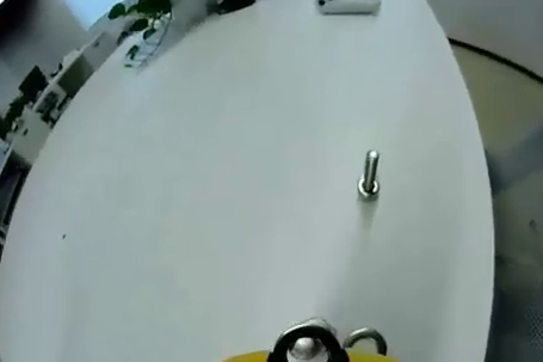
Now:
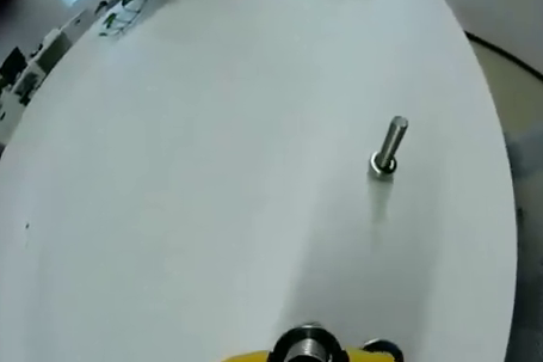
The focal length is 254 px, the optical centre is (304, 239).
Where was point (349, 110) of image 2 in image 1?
[342, 142]
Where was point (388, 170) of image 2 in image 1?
[372, 192]
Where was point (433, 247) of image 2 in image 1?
[415, 256]
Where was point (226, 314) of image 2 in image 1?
[242, 314]
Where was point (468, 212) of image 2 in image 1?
[448, 223]
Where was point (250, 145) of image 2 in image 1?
[261, 176]
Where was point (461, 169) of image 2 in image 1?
[442, 185]
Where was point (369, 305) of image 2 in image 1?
[359, 305]
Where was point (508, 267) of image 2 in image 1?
[490, 270]
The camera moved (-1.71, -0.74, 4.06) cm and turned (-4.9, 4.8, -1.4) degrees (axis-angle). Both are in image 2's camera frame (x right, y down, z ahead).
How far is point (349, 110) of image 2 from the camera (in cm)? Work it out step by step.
Match in image 1: (342, 142)
Lens distortion: too large to triangulate
Depth ~ 19.8 cm
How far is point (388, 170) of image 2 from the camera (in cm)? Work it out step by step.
Match in image 1: (372, 192)
Lens distortion: too large to triangulate
Depth ~ 16.8 cm
